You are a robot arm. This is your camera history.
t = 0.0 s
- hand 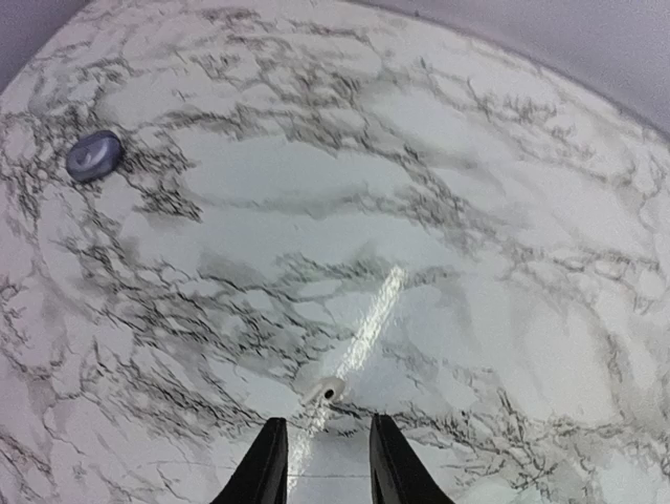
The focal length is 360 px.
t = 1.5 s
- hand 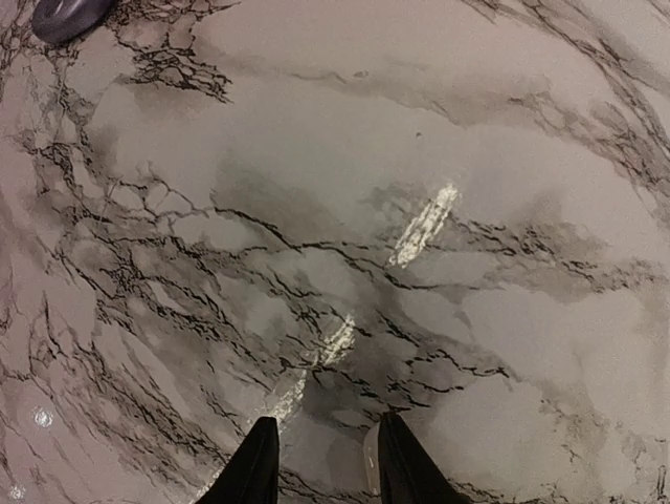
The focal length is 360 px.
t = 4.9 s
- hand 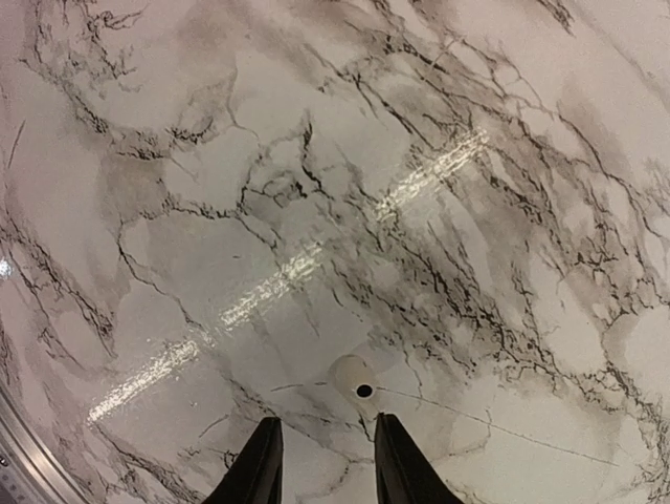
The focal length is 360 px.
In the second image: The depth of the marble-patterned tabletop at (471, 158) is 12 cm.
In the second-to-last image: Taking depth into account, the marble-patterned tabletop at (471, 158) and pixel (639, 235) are 8 cm apart.
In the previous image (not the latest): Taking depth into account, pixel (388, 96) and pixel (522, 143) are 5 cm apart.
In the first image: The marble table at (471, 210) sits 26 cm from the camera.
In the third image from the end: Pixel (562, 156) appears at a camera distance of 27 cm.
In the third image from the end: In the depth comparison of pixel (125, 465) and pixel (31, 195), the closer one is pixel (125, 465).
